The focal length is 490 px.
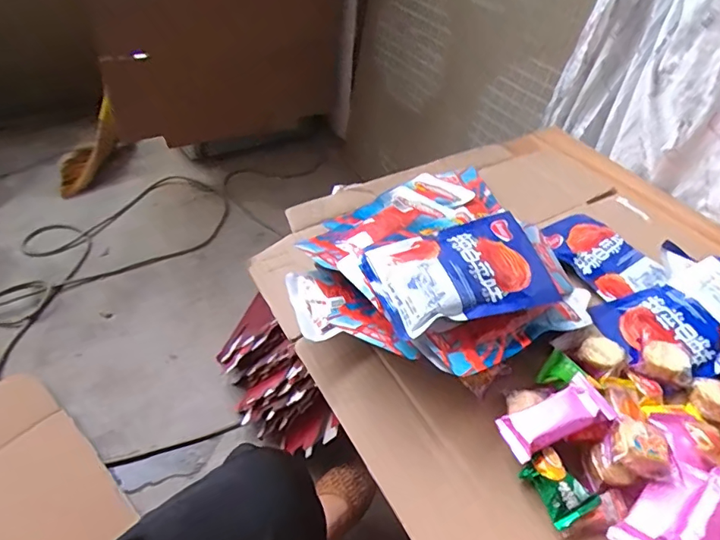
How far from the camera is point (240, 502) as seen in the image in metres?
0.393

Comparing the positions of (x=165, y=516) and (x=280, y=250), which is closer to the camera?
(x=165, y=516)

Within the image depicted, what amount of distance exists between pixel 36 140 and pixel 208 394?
3.816 ft

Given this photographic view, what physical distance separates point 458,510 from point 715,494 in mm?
194

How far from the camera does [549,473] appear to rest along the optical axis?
0.404 metres

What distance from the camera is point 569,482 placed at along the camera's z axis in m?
0.397

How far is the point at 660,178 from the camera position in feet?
2.439

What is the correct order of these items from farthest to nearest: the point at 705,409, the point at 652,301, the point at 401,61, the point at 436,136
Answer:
the point at 436,136, the point at 401,61, the point at 652,301, the point at 705,409

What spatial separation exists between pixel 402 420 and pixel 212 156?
51.14 inches

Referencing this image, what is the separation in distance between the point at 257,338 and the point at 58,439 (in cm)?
41.7

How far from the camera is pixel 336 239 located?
1.979 feet

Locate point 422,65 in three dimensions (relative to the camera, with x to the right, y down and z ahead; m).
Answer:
(0.179, -0.581, 1.395)

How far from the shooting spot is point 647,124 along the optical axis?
2.431ft

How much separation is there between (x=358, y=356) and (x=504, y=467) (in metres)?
0.179

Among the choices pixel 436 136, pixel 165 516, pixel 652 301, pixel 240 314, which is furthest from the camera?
pixel 436 136

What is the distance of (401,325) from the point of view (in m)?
0.462

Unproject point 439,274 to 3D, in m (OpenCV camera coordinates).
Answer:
(0.078, 0.004, 0.482)

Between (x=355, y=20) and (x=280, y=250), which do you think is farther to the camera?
(x=355, y=20)

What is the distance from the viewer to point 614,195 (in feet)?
2.357

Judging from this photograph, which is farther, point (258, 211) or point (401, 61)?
point (258, 211)

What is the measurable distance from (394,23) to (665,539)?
4.071 ft

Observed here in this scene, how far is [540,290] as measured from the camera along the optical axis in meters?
0.503

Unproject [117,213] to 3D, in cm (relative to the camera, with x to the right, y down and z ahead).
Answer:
(-66.5, -15.5, 134.5)
